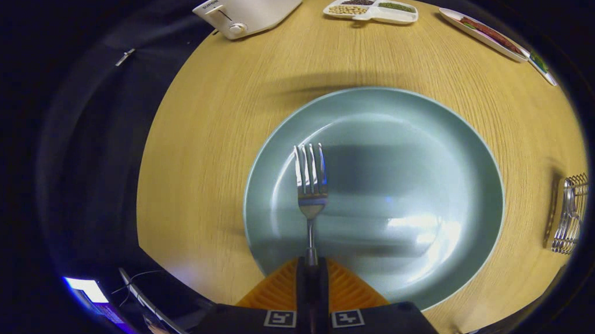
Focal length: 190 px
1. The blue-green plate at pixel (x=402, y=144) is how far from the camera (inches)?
5.3 inches
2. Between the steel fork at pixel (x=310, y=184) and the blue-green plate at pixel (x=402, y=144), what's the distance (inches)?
3.3 inches
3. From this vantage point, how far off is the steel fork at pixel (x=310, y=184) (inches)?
5.9 inches
